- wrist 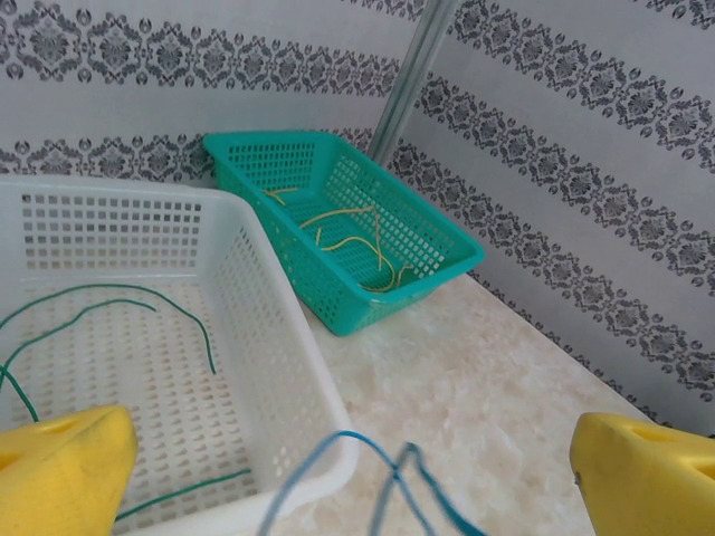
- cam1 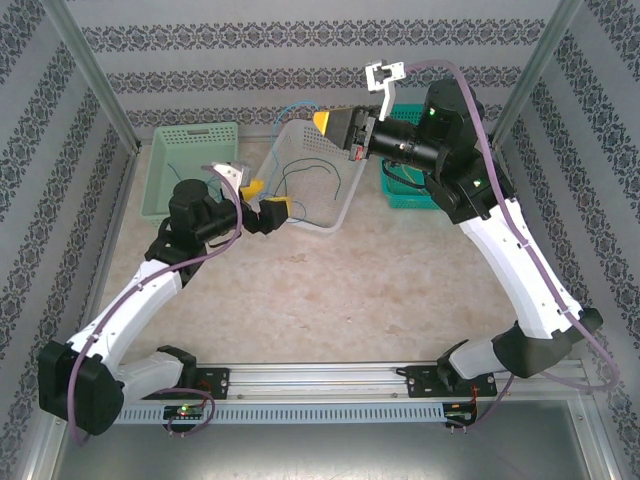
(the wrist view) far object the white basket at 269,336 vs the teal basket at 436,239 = teal basket
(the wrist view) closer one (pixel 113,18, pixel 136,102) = pixel 113,18
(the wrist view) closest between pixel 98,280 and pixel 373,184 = pixel 98,280
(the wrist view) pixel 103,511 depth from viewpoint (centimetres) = 8.5
